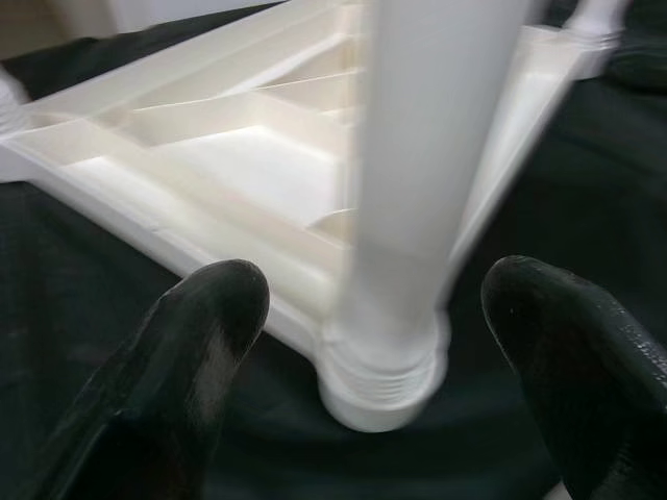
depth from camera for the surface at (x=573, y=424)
About 7.0 cm.

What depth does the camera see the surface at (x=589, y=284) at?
About 7.8 cm.

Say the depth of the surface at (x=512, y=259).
About 9.7 cm.

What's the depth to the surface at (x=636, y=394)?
About 5.8 cm.

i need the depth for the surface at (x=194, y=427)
About 6.3 cm.

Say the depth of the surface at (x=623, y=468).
About 6.0 cm.

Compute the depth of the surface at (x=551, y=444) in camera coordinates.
About 7.7 cm.

